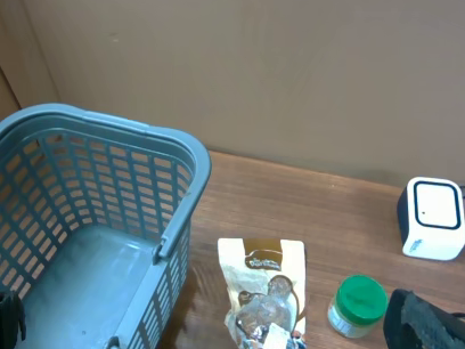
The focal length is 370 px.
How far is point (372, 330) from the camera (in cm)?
57.0
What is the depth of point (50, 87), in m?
0.847
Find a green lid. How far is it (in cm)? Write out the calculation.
Location: (361, 298)
Endpoints: (350, 319), (374, 279)
Size in the image = sqrt((374 - 350)^2 + (319 - 279)^2) = 47 px
Real size ≈ 6.9 cm
Distance = focal length * real size / size in the image = 370 * 6.9 / 47 = 54.3 cm
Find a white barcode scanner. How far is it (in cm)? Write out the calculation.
Location: (432, 224)
Endpoints: (432, 178), (432, 258)
Size in the image = 258 - 178 = 80 px
Real size ≈ 13.8 cm
Distance = focal length * real size / size in the image = 370 * 13.8 / 80 = 63.8 cm
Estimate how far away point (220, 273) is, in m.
0.647
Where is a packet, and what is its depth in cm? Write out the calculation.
Location: (262, 262)
Endpoints: (229, 311), (304, 310)
Size in the image = sqrt((304 - 229)^2 + (311 - 310)^2) = 75 px
Real size ≈ 12.2 cm
Distance = focal length * real size / size in the image = 370 * 12.2 / 75 = 60.2 cm
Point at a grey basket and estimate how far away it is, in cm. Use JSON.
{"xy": [52, 220], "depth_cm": 61.8}
